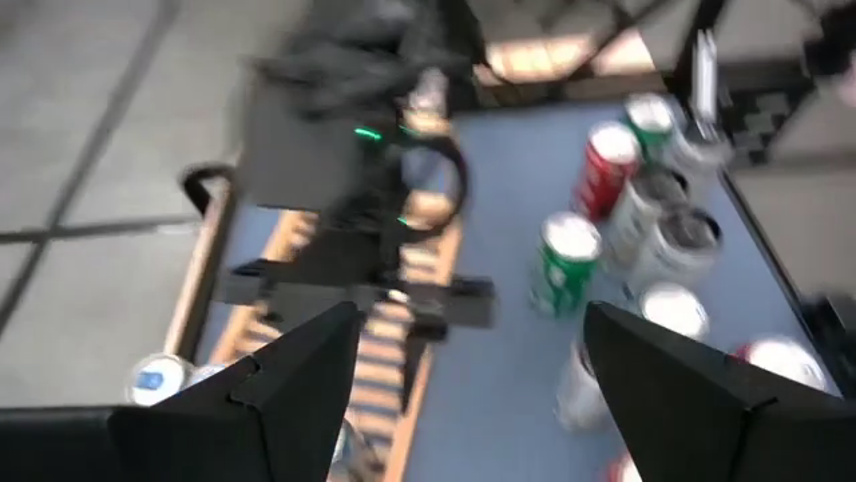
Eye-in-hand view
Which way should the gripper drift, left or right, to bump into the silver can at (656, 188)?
right
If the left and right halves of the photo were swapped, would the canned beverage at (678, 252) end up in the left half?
yes
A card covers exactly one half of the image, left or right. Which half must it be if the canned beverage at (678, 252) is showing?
left
